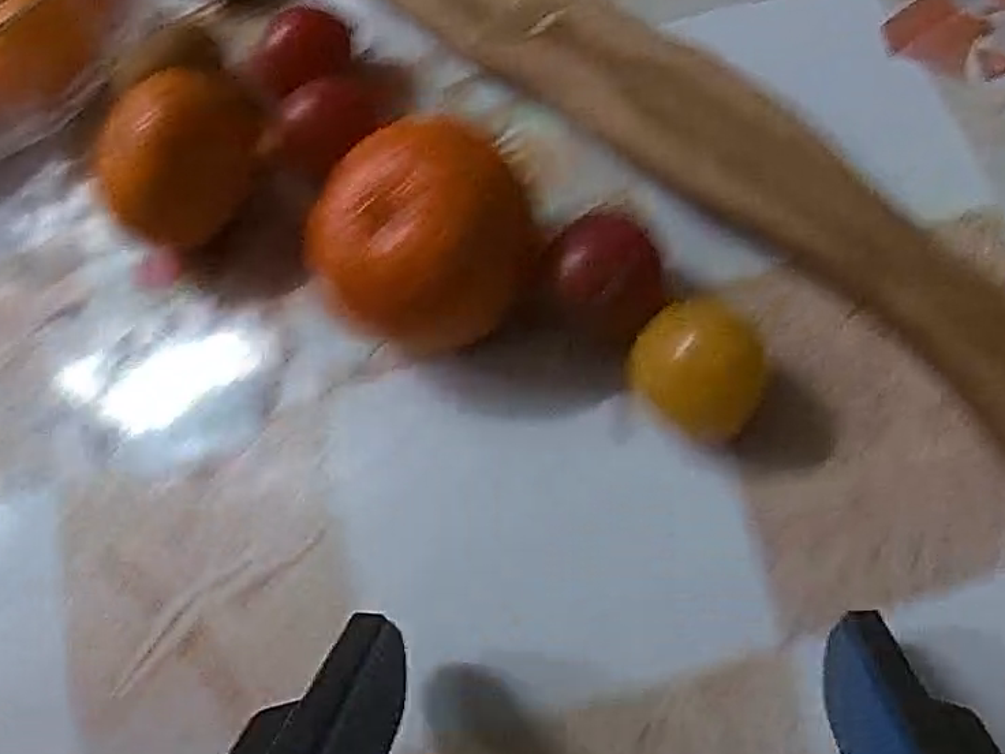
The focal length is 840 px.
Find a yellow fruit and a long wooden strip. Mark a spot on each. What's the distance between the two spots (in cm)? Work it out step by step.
Yellow fruit: pixel (698, 366), depth ≈ 12.6 cm
Long wooden strip: pixel (769, 208), depth ≈ 13.9 cm
Difference in the image plane ≈ 3.1 cm
Depth difference = 13.9 - 12.6 = 1.3 cm
Straight-line distance = sqrt(difference in the image plane^2 + depth difference^2) = sqrt(3.1^2 + 1.3^2) = 3.4 cm
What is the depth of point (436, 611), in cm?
13.5
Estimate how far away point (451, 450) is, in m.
0.144
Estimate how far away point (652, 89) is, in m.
0.150
